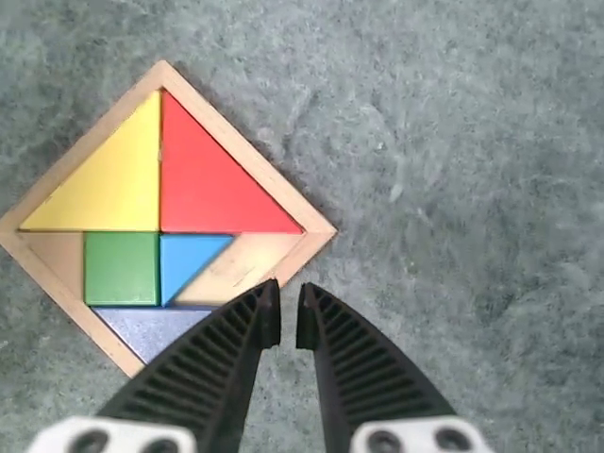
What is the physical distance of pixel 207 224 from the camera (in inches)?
8.09

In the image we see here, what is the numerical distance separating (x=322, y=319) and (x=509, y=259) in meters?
0.137

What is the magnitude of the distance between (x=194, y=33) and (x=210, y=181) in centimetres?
7.8

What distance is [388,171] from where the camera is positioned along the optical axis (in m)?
0.212

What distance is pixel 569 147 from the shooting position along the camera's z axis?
209mm

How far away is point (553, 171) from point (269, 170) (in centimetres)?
13.9

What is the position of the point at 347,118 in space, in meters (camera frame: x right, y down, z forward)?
(0.018, -0.054, 0.213)

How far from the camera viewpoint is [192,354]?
0.096 metres

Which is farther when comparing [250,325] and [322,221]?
[322,221]

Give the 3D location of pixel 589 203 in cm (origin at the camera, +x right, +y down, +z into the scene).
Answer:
(13.5, -1.1, 20.8)

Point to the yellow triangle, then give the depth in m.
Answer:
(109, 179), 0.206 m

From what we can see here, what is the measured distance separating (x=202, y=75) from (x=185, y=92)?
0.050ft

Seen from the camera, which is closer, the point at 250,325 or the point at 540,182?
the point at 250,325

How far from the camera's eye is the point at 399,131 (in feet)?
0.695

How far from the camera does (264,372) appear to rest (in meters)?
0.212

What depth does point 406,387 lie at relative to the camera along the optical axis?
3.46 inches

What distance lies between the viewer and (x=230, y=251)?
0.212 meters

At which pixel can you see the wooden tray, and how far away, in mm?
[254, 167], 206 mm
